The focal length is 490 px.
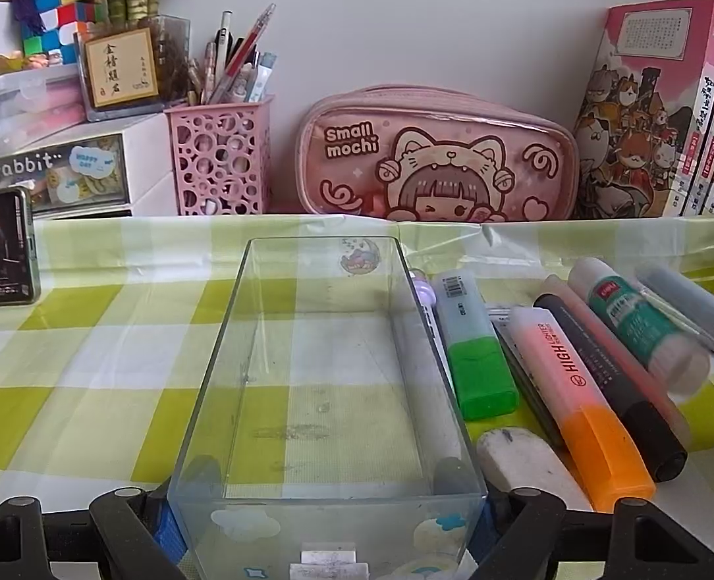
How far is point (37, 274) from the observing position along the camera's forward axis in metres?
0.264

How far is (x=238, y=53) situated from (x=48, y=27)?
16.1cm

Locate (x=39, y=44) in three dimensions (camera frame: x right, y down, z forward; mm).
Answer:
(-247, -209, 299)

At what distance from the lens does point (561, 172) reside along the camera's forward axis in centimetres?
35.9

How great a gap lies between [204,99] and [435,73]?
19.4 centimetres

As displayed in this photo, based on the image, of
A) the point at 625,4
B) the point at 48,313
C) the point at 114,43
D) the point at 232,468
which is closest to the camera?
the point at 232,468

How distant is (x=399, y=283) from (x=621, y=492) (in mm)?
133

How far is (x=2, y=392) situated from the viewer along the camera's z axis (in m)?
0.184

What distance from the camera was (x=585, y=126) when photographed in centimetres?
40.1

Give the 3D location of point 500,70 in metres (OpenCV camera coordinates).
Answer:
(0.129, -0.199, 0.398)

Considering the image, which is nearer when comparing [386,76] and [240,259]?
[240,259]

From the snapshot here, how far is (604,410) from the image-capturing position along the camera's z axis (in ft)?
0.528

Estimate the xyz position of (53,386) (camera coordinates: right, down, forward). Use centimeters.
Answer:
(-13.8, 4.0, 19.1)

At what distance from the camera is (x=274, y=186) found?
15.88 inches

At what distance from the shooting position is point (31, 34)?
0.958 feet

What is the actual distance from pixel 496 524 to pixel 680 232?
0.288 meters

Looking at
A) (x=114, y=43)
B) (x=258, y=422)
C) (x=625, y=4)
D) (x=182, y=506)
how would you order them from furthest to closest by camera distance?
1. (x=625, y=4)
2. (x=114, y=43)
3. (x=258, y=422)
4. (x=182, y=506)

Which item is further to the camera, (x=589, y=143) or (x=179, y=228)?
(x=589, y=143)

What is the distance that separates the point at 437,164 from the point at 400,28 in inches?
5.51

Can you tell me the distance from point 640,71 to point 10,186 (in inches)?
17.88

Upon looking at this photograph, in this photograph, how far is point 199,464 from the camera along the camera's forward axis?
119 mm

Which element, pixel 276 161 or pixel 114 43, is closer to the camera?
pixel 114 43

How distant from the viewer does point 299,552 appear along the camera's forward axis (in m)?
0.100
